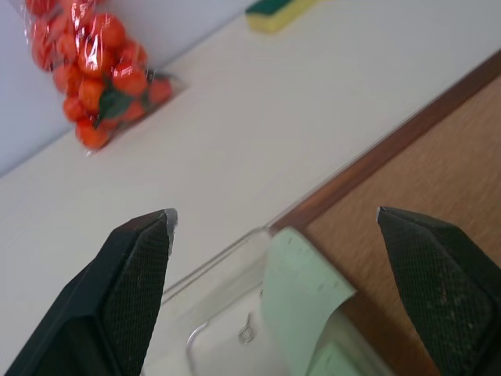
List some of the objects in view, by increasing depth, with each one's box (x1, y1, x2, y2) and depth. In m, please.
small metal hook: [238, 313, 254, 345]; 0.194 m
small metal hook: [186, 321, 209, 376]; 0.197 m
bag of orange tangerines: [23, 0, 173, 150]; 0.386 m
yellow green sponge: [246, 0, 319, 34]; 0.432 m

